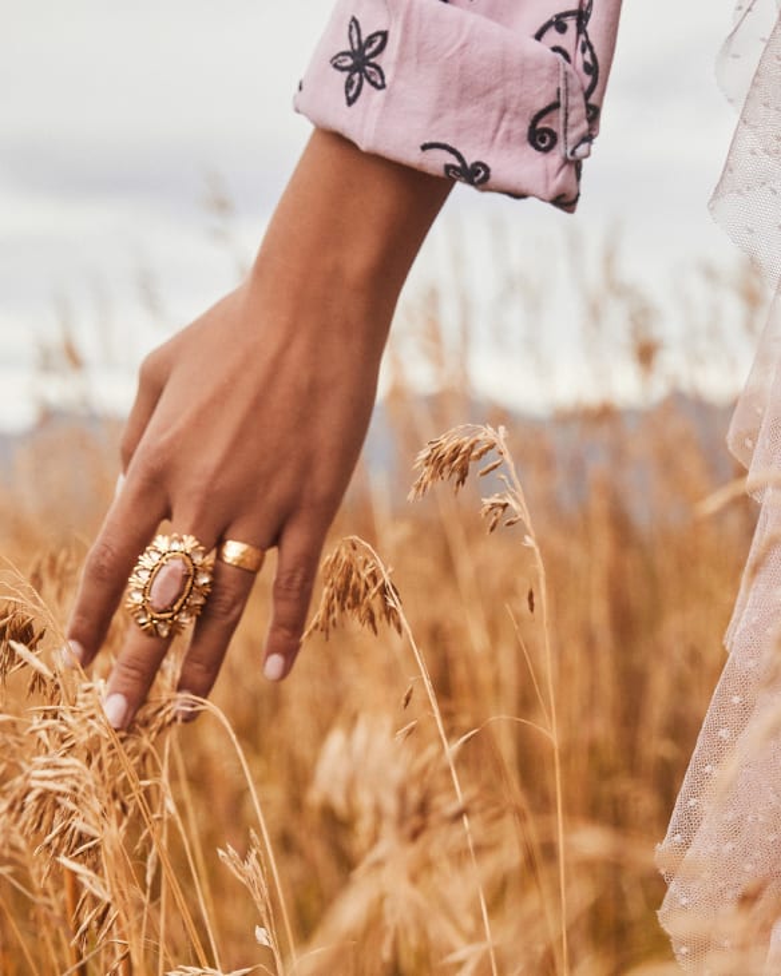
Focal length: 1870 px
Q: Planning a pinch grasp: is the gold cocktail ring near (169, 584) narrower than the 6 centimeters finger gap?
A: yes
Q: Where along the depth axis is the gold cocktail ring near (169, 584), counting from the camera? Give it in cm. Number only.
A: 64.4
